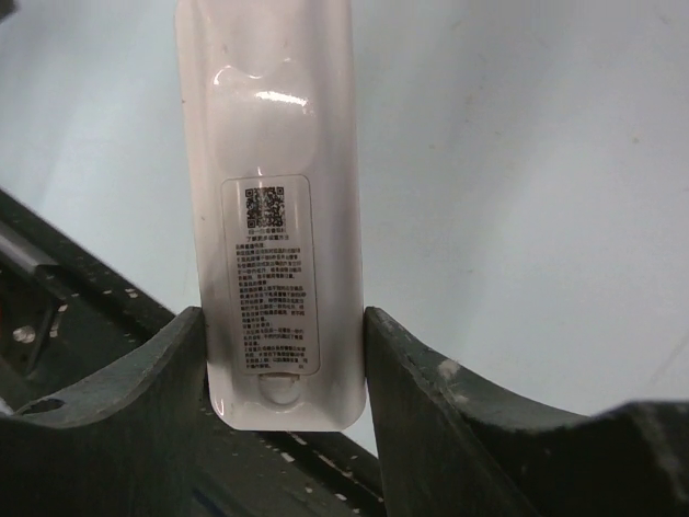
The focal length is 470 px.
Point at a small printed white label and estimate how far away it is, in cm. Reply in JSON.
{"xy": [266, 202], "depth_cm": 12.4}
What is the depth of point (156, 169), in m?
0.325
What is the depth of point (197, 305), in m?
0.304
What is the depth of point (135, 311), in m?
0.334
